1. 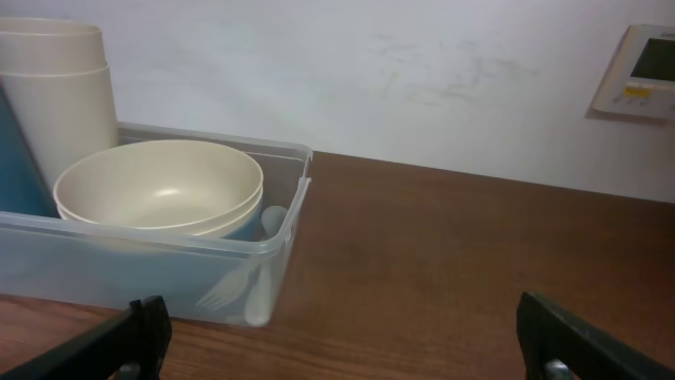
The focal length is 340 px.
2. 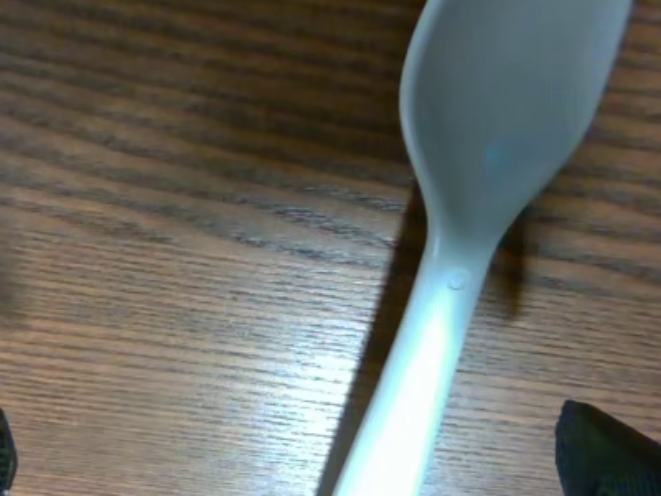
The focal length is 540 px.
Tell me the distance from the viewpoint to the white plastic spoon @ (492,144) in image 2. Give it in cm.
9 cm.
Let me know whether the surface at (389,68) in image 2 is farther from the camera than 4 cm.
Yes
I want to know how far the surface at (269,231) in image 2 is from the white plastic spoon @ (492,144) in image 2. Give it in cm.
I'd say 4 cm.
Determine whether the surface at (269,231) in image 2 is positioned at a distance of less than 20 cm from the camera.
Yes
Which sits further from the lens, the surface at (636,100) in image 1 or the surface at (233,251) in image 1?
The farther one is the surface at (636,100) in image 1.
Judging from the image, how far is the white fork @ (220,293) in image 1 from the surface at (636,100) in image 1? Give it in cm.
63 cm or so.
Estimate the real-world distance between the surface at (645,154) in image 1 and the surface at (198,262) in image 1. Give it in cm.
The distance is about 70 cm.
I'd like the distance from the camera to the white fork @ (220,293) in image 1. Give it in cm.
About 26 cm from the camera.
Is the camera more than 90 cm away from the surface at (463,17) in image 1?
No
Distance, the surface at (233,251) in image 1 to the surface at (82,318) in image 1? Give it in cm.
I get 16 cm.
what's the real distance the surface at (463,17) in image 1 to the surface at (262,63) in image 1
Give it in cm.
That's roughly 33 cm.
